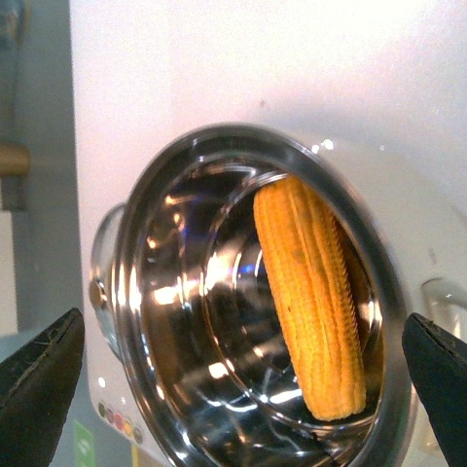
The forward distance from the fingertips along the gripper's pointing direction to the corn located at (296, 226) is 0.143 m.
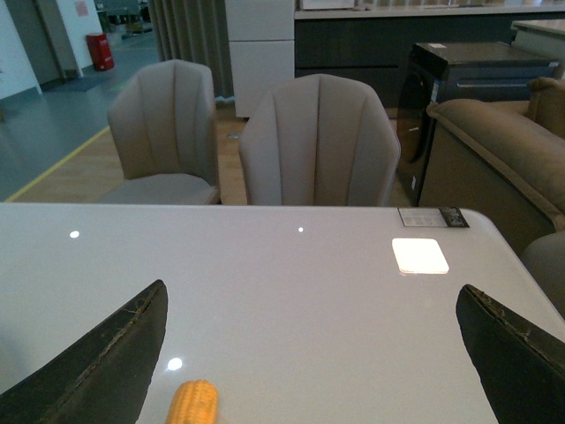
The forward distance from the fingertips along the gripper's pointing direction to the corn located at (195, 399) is 0.149 m.
